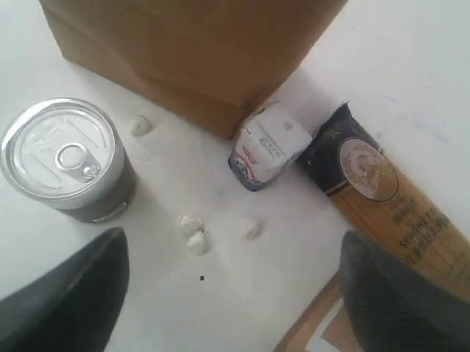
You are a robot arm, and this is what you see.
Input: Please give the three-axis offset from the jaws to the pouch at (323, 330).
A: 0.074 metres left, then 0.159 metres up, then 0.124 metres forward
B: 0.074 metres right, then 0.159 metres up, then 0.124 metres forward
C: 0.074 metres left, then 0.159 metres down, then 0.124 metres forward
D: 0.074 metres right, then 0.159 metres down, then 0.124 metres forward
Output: D
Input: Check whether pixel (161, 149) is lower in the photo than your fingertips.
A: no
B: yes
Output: A
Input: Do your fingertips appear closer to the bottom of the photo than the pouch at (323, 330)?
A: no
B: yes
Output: A
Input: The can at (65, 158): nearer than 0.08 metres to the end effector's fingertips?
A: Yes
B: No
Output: B
